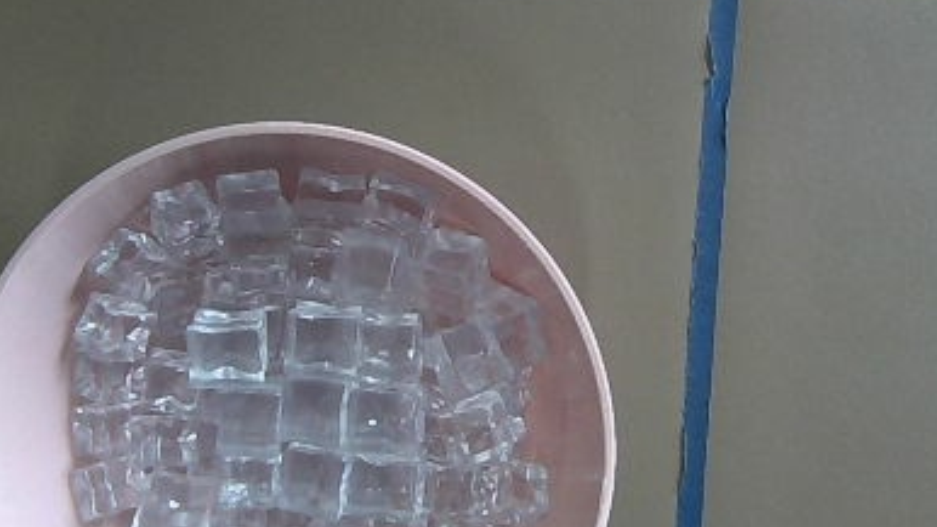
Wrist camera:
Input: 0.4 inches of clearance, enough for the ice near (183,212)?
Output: no
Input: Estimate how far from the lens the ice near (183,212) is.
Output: 14.7 inches
